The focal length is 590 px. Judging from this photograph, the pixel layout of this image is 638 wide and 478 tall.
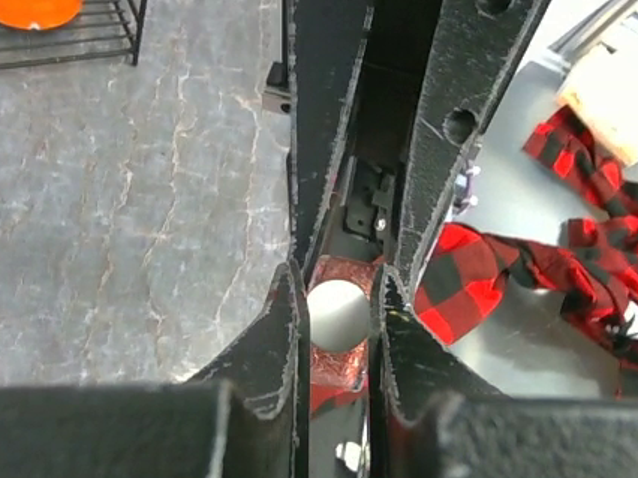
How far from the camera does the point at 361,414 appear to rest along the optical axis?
48.3 centimetres

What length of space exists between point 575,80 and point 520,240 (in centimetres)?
29.1

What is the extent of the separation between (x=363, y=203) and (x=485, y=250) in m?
0.37

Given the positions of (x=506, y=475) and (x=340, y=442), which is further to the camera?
(x=340, y=442)

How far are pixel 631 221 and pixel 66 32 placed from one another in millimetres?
633

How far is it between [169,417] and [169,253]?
0.47 meters

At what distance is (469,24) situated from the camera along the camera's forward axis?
12.9 cm

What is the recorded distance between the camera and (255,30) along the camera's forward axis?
62.0 centimetres

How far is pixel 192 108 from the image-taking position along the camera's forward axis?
554 millimetres

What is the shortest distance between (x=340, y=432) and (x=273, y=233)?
179mm

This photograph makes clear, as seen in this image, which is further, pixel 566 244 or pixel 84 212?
pixel 566 244

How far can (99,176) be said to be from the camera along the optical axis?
49.6 centimetres

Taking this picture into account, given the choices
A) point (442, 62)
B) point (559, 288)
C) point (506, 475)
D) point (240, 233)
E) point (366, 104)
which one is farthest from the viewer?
point (559, 288)

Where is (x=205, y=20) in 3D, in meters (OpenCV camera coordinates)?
(-0.117, -0.227, 0.602)

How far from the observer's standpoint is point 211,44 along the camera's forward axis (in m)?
0.59

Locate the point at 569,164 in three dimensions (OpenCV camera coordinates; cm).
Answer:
(30.5, -9.1, 69.2)

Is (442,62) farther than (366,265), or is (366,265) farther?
(366,265)

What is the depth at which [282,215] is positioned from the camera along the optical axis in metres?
0.55

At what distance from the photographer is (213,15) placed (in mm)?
608

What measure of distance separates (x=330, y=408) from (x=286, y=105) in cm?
33.1

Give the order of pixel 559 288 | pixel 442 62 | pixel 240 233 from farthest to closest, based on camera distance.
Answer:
pixel 559 288 > pixel 240 233 > pixel 442 62

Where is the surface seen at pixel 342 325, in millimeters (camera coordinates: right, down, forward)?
(6, 22, 149)

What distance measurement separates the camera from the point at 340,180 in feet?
0.56
